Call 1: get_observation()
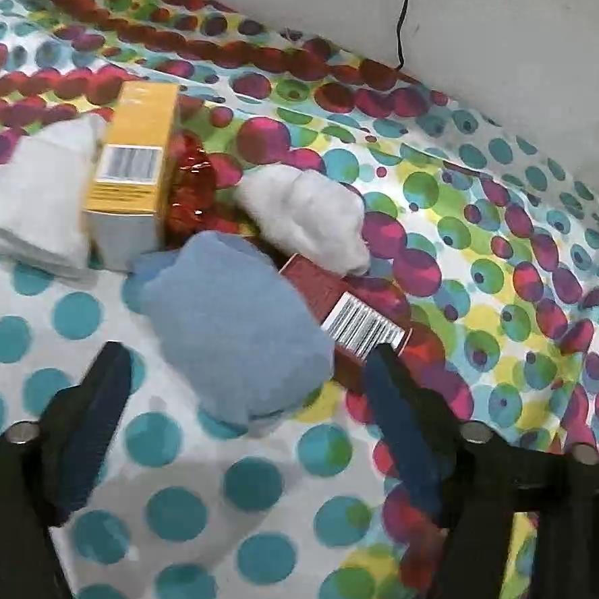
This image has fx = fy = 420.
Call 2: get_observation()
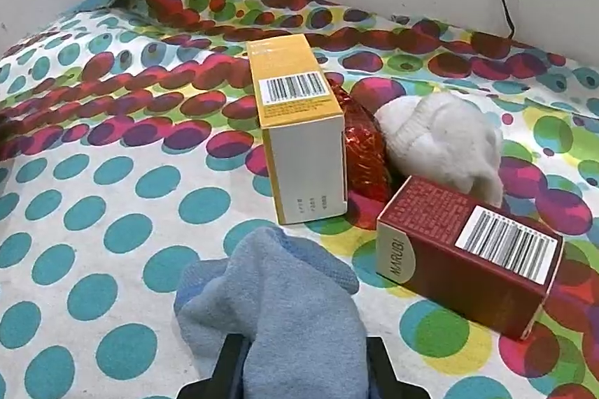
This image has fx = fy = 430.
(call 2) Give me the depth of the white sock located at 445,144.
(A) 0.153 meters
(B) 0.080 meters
(A)
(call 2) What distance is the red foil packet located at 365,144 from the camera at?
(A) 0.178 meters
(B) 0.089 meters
(A)
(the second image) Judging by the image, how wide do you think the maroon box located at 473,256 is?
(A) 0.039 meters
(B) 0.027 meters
(A)
